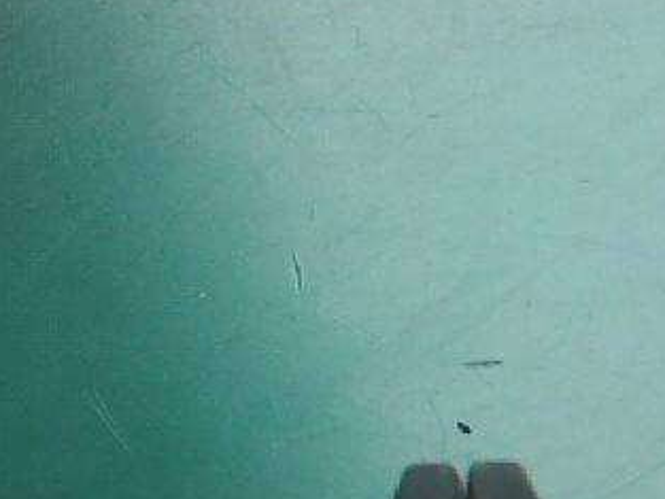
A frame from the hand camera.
Give the 3D distance separating point (83,434) and point (317,291). In centimeters, please. Number only.

5.8

How far off is point (549,289) from point (24,474)? In centimeters, please. Number only.

11.8

distance camera point (83,434)
In centimeters, please. Number only.

23.2

